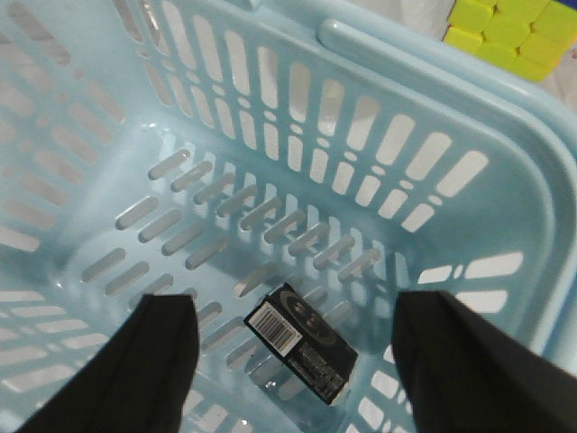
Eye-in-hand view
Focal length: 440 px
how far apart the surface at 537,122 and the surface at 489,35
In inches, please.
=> 8.1 in
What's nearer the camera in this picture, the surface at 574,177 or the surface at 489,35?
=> The surface at 574,177
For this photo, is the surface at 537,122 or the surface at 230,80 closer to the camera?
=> The surface at 537,122
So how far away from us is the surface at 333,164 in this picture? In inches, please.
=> 11.7 in
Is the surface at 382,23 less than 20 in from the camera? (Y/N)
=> Y
